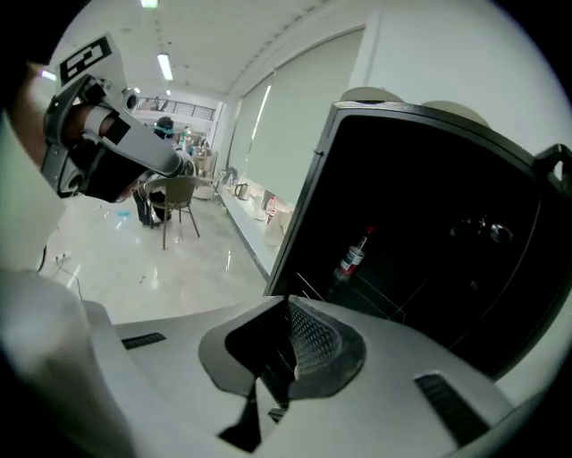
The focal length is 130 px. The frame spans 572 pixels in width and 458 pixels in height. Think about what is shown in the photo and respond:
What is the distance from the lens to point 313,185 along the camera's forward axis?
0.813 feet

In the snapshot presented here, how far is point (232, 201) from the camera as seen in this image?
1.779 metres

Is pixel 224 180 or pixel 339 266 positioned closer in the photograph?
pixel 339 266

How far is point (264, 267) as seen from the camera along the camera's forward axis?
1147 mm

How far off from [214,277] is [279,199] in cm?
89.2

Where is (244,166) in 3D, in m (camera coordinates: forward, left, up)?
(1.872, 0.628, 0.944)

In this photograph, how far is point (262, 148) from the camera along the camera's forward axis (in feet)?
4.863

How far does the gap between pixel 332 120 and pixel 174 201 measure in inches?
52.66

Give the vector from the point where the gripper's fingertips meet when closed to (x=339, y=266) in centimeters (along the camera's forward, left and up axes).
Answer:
(36.0, -19.9, -8.0)

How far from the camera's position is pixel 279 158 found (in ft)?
4.025

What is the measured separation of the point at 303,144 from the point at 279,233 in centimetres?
73.2

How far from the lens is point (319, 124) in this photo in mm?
835

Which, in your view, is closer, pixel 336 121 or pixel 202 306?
pixel 336 121

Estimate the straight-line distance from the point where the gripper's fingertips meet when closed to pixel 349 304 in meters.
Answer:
0.491

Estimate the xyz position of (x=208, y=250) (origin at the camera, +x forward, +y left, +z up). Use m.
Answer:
(1.202, 0.755, -0.205)

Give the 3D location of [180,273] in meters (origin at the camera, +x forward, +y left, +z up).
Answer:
(0.866, 0.815, -0.336)

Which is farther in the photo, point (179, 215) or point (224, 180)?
point (224, 180)

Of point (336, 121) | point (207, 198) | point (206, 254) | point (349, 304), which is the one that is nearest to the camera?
point (336, 121)

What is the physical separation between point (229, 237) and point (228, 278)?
640 mm

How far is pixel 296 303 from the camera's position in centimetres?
9.6

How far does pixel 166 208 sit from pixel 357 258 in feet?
4.686

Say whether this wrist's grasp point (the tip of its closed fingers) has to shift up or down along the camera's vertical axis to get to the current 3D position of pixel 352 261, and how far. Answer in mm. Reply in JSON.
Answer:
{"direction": "down", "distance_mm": 55}

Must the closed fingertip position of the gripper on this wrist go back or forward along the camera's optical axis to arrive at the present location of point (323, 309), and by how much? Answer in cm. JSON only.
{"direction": "back", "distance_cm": 2.2}

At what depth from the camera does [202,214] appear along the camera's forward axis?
1802 mm

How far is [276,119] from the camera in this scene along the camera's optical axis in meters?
1.257

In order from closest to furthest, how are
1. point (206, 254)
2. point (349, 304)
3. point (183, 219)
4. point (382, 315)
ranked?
point (382, 315), point (349, 304), point (206, 254), point (183, 219)

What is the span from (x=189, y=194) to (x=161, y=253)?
59.2 cm
